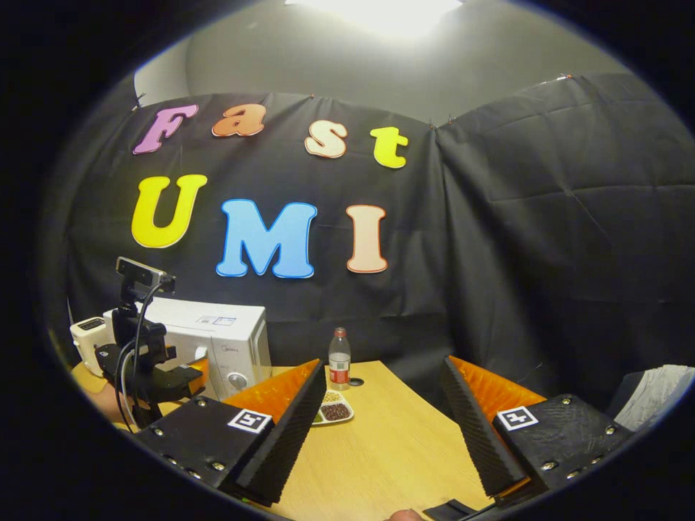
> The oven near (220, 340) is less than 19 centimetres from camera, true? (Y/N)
N
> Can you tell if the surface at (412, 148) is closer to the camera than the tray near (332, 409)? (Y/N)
N
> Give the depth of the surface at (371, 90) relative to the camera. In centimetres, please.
102.8 centimetres
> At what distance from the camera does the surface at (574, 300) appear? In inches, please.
18.4 inches
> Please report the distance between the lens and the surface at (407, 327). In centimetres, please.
87.1 centimetres
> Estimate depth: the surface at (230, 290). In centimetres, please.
72.4 centimetres
